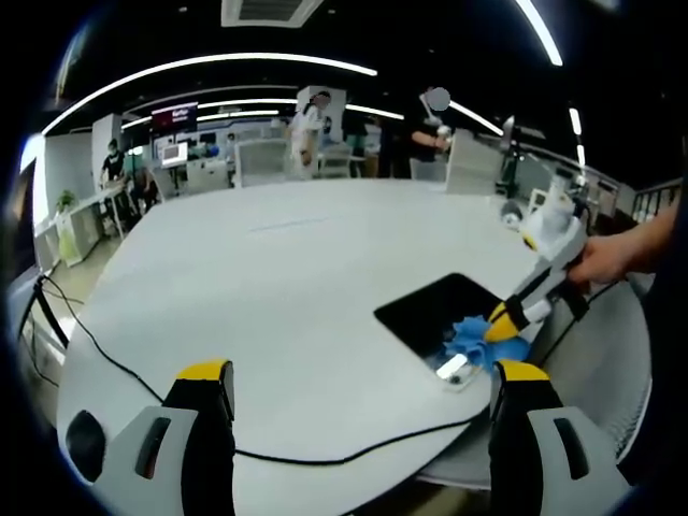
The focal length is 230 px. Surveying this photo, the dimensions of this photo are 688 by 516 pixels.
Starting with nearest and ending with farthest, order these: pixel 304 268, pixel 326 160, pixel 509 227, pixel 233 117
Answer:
pixel 304 268 → pixel 509 227 → pixel 326 160 → pixel 233 117

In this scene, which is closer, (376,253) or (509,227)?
(376,253)

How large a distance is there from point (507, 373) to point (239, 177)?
6.674ft

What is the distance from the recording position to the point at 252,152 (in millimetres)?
1532

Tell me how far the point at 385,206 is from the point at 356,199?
130 mm

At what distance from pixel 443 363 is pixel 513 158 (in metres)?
2.287

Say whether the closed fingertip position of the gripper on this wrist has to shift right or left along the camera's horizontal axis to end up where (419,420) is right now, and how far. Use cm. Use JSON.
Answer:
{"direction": "right", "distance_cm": 6.5}

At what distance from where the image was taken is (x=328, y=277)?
38.9 centimetres

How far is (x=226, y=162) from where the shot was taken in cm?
213.0

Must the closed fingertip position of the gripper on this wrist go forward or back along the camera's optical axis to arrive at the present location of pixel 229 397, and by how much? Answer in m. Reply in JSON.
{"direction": "back", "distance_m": 0.048}

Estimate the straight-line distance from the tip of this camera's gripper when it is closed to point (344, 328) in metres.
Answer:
0.170

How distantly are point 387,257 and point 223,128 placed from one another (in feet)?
17.894

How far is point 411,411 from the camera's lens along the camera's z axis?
0.191 meters

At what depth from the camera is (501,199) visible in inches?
58.67

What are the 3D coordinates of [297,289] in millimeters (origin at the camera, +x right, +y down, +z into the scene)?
(-95, 43, 352)

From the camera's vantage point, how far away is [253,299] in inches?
12.52

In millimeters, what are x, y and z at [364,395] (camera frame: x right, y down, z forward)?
(8, 136, 207)

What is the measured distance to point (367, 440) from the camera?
16.3cm

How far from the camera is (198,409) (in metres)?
0.056

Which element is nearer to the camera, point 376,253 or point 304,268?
point 304,268

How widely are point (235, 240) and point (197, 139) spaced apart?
16.982 feet

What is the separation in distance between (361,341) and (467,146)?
1327 mm

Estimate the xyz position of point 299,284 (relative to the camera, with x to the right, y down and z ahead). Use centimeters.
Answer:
(-9.4, 3.5, 36.5)

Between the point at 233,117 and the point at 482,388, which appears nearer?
the point at 482,388

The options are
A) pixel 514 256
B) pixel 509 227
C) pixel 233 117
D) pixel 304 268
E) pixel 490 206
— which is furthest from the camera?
pixel 233 117

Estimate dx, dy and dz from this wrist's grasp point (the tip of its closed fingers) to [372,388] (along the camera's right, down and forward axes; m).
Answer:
(0.019, 0.082, 0.090)

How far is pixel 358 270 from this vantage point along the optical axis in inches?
16.50
